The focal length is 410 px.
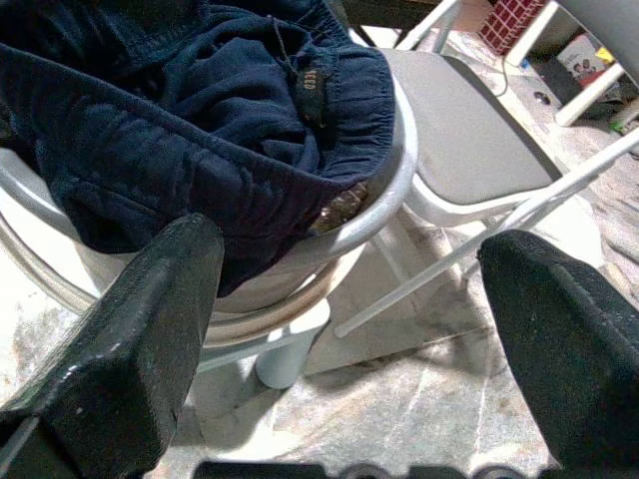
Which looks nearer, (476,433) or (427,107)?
(427,107)

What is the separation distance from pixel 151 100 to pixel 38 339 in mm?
673

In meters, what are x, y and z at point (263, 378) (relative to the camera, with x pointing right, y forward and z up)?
(-0.107, 0.785, -0.275)

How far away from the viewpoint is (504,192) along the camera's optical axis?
25.73 inches

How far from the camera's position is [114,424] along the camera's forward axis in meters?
0.06

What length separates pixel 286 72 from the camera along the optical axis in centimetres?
26.5

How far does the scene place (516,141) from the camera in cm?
76.8

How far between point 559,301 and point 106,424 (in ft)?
0.25

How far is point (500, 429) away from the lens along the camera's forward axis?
899 mm

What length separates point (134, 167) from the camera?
0.17 metres

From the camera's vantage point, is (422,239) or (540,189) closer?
(540,189)

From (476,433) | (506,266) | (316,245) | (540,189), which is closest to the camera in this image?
(506,266)

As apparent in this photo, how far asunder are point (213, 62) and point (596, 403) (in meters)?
0.25

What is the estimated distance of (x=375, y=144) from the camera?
25.6 centimetres

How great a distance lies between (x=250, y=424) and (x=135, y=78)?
2.246 ft

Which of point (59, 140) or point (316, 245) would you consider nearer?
point (59, 140)

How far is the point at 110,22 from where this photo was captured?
0.22 meters

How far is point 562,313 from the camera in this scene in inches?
2.82

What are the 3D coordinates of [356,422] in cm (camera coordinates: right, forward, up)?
(7.7, 81.4, -37.3)

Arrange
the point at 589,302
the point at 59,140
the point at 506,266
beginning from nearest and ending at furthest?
the point at 589,302 → the point at 506,266 → the point at 59,140

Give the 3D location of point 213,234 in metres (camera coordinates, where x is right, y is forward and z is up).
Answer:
(-0.026, 0.099, 0.001)

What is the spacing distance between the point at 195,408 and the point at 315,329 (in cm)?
32.0

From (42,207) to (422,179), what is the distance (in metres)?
0.49
